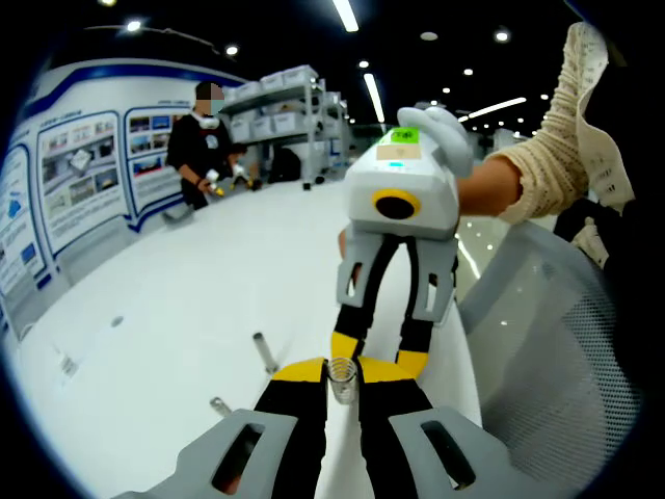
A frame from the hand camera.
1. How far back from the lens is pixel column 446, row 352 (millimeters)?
220 mm.
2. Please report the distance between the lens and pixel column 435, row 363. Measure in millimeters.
210 mm.
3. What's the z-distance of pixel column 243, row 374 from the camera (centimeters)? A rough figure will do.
21 cm.
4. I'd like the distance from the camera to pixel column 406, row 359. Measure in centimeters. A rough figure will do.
13 cm.
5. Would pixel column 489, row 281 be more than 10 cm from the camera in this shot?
Yes.
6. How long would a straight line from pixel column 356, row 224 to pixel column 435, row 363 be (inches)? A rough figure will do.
7 in.
